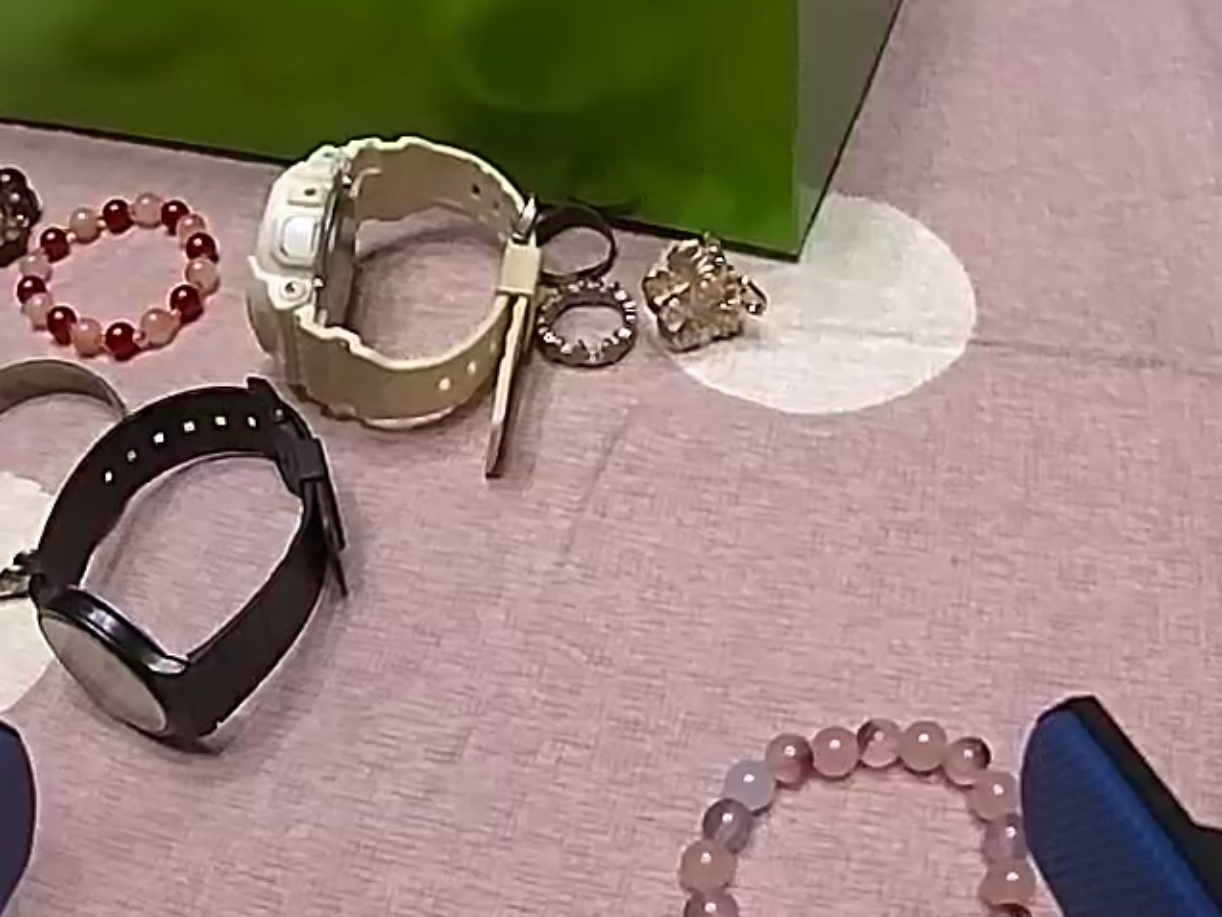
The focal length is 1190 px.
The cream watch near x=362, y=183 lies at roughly 26.5 centimetres from the camera.
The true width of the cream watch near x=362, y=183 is 5.8 centimetres.
